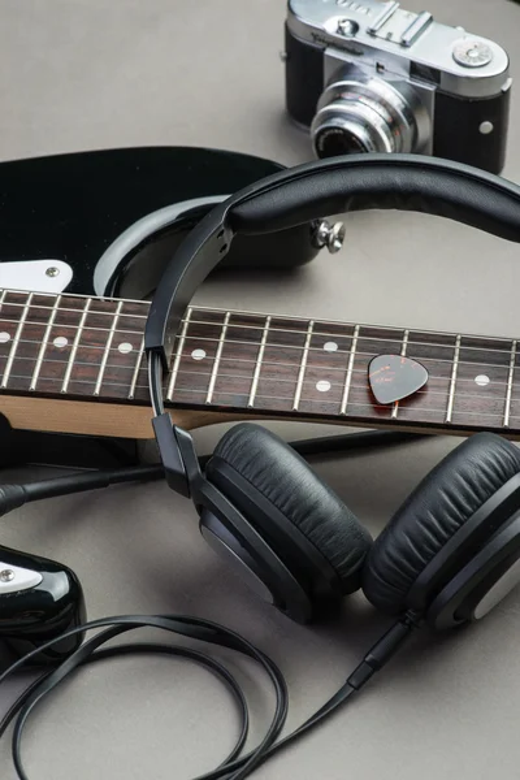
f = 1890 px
The span of the headphone ear cup at x=291, y=508 along its longest direction is 3.2 in.
Along the camera's viewing axis, the black guitar pick is 32.7 in out.
The real width of the camera lens at x=365, y=116 is roughly 2.2 in.
A grasp on the black guitar pick requires a jaw opening of about 1.0 in.
By my estimate, the fret at x=44, y=343 is 34.1 in from the camera.
